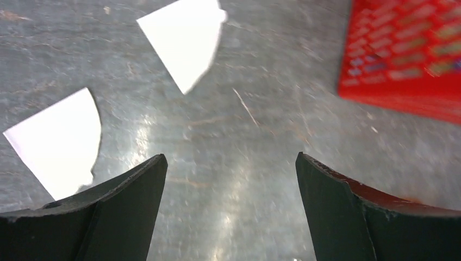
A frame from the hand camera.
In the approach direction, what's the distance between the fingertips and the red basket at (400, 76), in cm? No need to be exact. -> 12 cm.
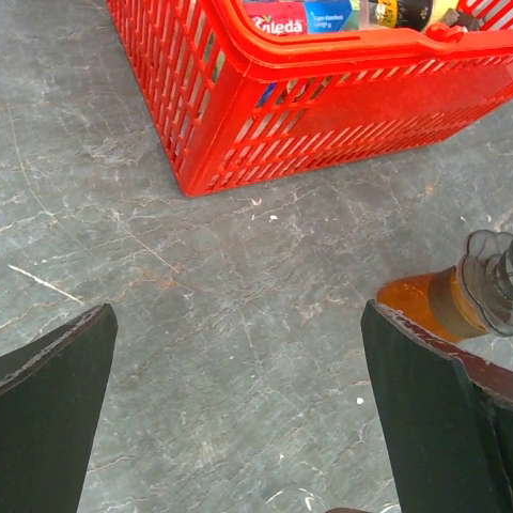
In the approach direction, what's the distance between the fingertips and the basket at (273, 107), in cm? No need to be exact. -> 20 cm.
